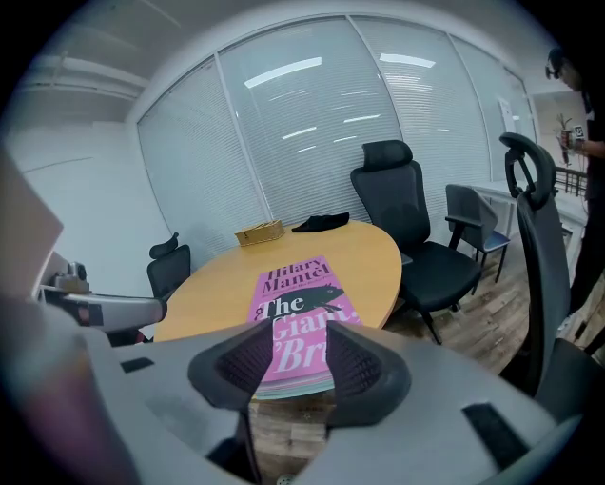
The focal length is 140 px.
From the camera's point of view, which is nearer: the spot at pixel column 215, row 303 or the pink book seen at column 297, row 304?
the pink book seen at column 297, row 304
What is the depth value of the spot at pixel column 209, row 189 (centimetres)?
97.7 cm
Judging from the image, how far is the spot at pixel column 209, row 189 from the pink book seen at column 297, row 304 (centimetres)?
116.7 cm
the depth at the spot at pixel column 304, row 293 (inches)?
8.8 in
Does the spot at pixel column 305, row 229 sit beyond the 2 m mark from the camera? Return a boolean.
false
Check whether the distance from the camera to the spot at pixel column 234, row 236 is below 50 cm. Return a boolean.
false
